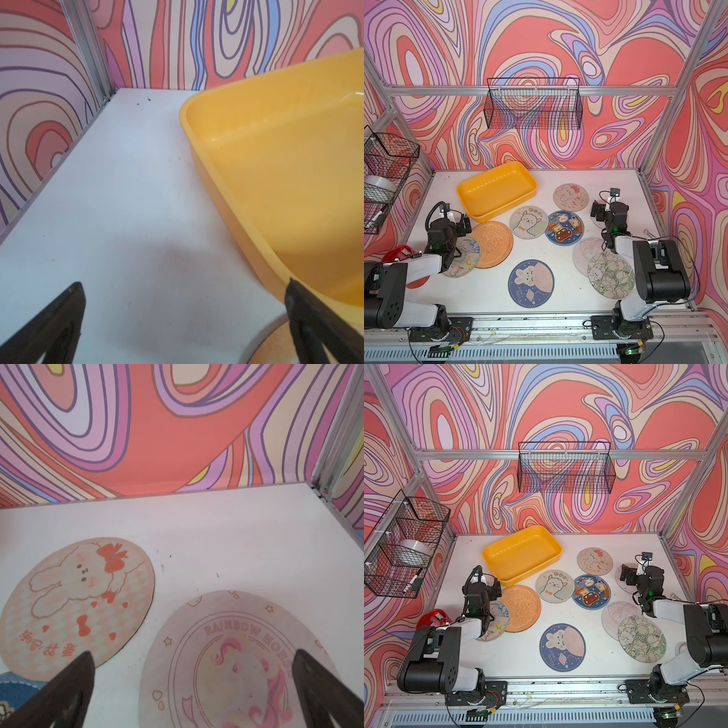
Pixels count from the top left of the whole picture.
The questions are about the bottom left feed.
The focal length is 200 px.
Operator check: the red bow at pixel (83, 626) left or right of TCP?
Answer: I'm going with left.
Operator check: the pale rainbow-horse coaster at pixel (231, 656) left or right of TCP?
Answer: I'm going with right.
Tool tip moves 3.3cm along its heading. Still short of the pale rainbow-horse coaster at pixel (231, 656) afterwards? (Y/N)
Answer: Y
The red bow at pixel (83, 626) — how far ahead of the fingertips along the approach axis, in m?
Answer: 0.098m ahead.
